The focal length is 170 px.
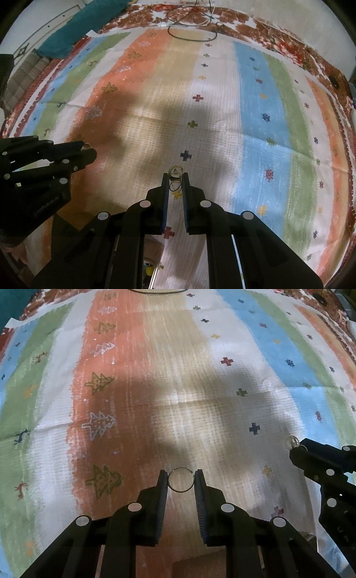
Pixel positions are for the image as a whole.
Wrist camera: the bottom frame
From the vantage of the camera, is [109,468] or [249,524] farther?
[109,468]

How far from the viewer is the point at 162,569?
0.460 ft

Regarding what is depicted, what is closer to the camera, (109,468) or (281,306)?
(109,468)

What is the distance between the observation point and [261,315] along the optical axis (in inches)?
12.31

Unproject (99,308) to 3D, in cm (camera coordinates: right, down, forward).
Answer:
(-17.4, -27.5, 27.5)

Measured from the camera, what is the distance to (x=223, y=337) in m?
0.260

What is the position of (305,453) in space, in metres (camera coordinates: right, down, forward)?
(0.104, 0.016, 0.112)

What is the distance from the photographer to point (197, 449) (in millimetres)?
192

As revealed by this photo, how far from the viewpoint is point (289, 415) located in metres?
0.212

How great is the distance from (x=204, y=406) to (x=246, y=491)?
0.115 m

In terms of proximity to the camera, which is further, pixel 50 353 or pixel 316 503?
pixel 50 353

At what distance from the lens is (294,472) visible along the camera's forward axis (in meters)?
0.186

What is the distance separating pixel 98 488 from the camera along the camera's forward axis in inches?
6.48

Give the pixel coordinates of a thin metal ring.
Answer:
(181, 480)

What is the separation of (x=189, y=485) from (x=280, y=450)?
12.7 cm

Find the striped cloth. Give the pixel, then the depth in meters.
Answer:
[38,384], 0.206 meters

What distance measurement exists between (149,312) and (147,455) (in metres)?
0.278

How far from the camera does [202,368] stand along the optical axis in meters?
0.231

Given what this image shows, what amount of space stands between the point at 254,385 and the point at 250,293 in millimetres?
400
